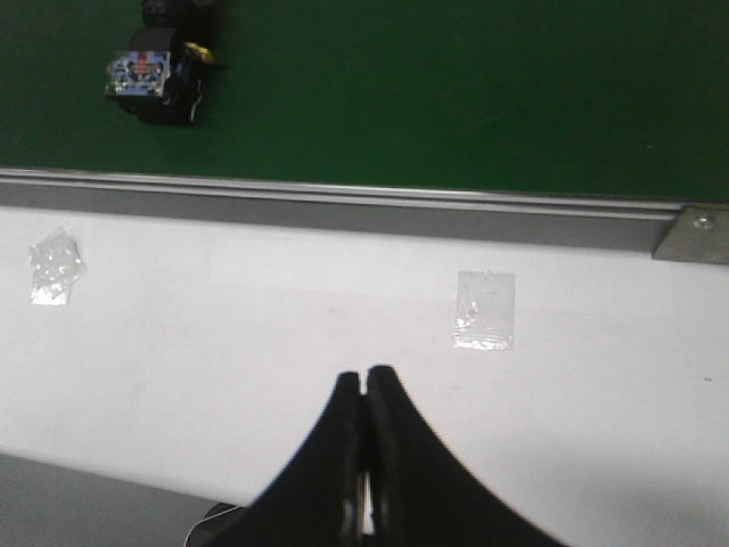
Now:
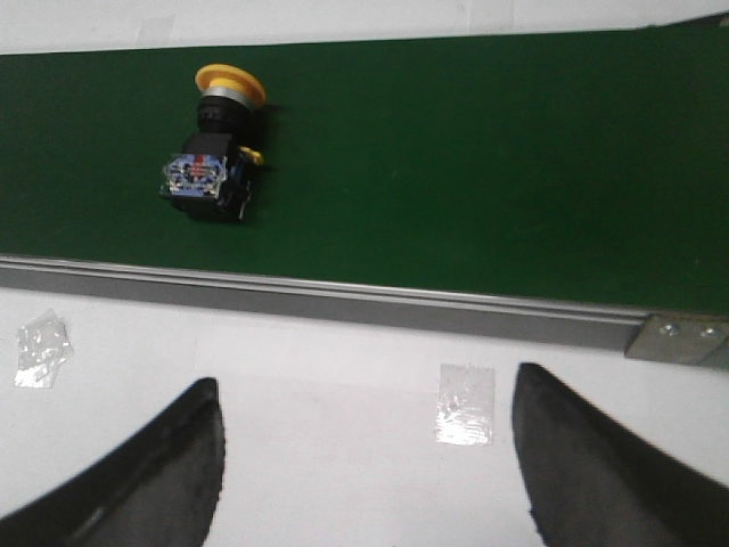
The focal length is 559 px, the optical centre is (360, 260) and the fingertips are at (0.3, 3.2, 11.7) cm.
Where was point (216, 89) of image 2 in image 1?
out of view
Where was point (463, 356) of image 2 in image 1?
[481, 262]
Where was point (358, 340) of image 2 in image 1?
[371, 248]
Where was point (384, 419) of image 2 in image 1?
[401, 327]
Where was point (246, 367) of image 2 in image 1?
[260, 279]
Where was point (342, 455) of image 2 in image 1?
[360, 362]
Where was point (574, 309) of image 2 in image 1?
[601, 204]
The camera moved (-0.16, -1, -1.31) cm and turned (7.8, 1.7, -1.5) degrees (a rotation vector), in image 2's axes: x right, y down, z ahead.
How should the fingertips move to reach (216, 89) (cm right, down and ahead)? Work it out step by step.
Same point in image 1: out of view, so can't triangulate
Estimated depth: about 30.3 cm
Right of the camera = (x - centre x) * depth / focal length = (216 - 360) * 30.3 / 559 = -7.8 cm
Down from the camera = (y - centre y) * depth / focal length = (89 - 260) * 30.3 / 559 = -9.3 cm
Offset = (right, down, depth) - fingertips = (-7.8, -9.3, 30.3) - (0.3, 3.2, 11.7) = (-8.1, -12.5, 18.6) cm
Is that point where the fingertips would close? no
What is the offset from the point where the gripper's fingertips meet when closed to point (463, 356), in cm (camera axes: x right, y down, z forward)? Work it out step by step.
Same point in image 1: (481, 262)
Lens distortion: small, but there's too little parallax to triangulate reliably
Estimated depth: about 32.3 cm
Right of the camera = (x - centre x) * depth / focal length = (463 - 360) * 32.3 / 559 = 6.0 cm
Down from the camera = (y - centre y) * depth / focal length = (356 - 260) * 32.3 / 559 = 5.5 cm
Offset = (right, down, depth) - fingertips = (6.0, 5.5, 32.3) - (0.3, 3.2, 11.7) = (5.7, 2.3, 20.6) cm
Is that point where the fingertips would close? no
